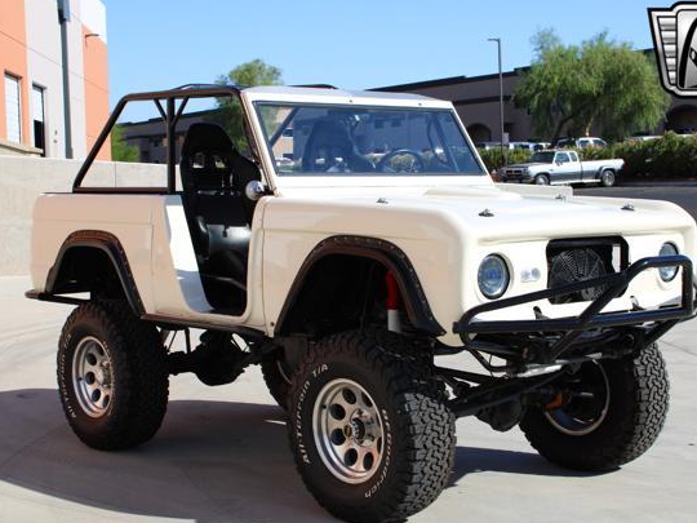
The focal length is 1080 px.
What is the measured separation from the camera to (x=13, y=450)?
20.5 ft

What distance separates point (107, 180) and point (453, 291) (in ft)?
46.9

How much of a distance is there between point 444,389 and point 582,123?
64.5 metres

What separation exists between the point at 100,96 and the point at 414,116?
4335cm

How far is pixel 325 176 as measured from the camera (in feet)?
18.7

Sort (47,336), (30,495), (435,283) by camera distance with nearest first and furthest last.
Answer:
(435,283)
(30,495)
(47,336)

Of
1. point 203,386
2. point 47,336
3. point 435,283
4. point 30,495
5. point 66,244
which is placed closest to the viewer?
point 435,283

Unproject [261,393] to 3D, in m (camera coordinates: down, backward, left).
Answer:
(0.94, -7.74, 0.63)

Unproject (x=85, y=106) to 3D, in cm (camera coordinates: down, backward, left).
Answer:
(-629, -4387, 1067)

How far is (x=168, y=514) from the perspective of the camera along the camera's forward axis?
16.3 ft

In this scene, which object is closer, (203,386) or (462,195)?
(462,195)

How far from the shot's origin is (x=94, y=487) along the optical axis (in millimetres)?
5448

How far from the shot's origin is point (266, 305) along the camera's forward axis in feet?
16.9

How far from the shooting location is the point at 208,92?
5.93 metres

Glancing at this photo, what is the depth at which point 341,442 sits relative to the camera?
15.8 ft

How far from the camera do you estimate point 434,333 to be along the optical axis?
4.35 metres

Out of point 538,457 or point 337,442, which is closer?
point 337,442

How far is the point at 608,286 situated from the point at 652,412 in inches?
48.8

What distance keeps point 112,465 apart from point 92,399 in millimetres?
557

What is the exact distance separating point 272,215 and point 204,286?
0.93 m

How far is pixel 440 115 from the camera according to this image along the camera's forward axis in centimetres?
652

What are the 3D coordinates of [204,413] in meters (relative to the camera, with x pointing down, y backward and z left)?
(1.01, -7.17, 0.96)

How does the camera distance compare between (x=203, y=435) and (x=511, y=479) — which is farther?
(x=203, y=435)
